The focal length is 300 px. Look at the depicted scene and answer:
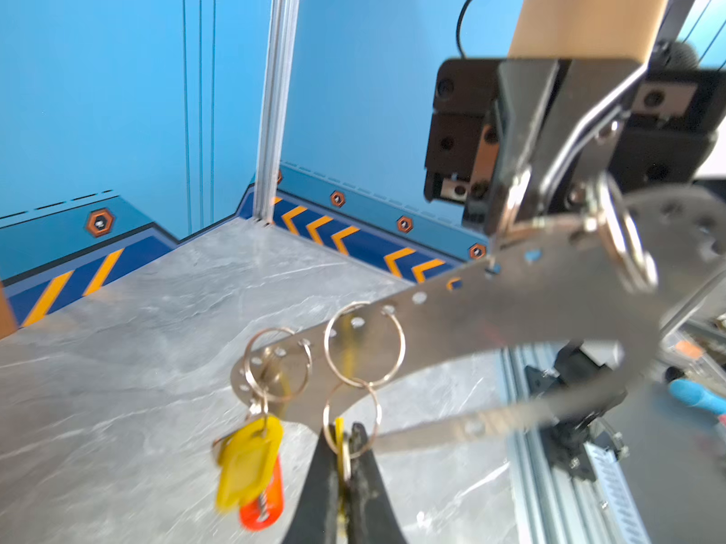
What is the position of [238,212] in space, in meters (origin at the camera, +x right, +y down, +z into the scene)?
(-0.349, -0.154, 0.826)

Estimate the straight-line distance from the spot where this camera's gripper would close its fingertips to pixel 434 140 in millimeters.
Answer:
133

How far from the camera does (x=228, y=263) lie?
0.65 m

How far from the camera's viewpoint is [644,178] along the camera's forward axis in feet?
0.41

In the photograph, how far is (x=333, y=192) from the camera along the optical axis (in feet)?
2.76

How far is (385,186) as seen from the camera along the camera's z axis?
803mm

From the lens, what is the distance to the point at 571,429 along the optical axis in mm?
511

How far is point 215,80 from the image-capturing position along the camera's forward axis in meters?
0.59

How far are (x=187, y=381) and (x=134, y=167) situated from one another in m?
0.34

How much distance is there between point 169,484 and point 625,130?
1.476ft

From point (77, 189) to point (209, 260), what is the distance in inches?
10.06

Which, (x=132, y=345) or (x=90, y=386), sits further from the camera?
(x=132, y=345)

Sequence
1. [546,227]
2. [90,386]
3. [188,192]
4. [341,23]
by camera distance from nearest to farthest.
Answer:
[546,227]
[90,386]
[188,192]
[341,23]

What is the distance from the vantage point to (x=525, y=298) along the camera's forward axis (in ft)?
0.28

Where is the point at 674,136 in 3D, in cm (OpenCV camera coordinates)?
(11.2, -4.6, 11.7)

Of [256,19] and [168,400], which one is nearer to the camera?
[168,400]

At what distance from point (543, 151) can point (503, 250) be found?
0.03 metres

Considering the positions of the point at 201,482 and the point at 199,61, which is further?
the point at 199,61

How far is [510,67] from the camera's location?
12.0 centimetres

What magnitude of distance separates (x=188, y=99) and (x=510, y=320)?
25.86 inches

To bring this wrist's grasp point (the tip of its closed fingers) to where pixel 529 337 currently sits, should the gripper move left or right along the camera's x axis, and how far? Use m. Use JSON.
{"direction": "right", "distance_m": 0.056}

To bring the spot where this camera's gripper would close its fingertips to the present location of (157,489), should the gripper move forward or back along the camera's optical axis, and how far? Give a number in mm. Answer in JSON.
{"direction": "forward", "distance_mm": 216}

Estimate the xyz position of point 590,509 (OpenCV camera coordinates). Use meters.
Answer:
(0.312, 0.306, 0.449)

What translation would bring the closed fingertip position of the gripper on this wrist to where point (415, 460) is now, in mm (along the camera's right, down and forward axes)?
(77, 190, 330)

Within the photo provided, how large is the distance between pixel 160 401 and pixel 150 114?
0.42 meters

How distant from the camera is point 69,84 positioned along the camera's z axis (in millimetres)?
359

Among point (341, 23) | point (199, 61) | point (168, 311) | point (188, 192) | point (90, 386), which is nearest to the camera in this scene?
point (90, 386)
